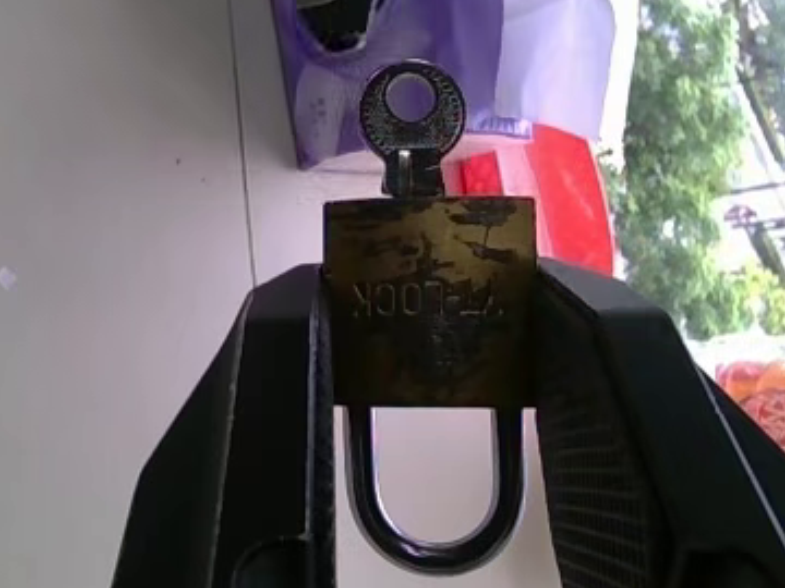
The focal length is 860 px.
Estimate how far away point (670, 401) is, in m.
0.068
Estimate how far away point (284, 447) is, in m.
0.066
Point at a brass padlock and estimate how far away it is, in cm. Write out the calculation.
Pixel: (430, 271)
Edge pixels: (429, 66), (429, 571)
Apparent size = 571 - 66 = 505 px
True size ~ 6.1 cm
Depth = focal length * true size / apparent size = 860 * 6.1 / 505 = 10.4 cm
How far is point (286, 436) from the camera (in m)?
0.068
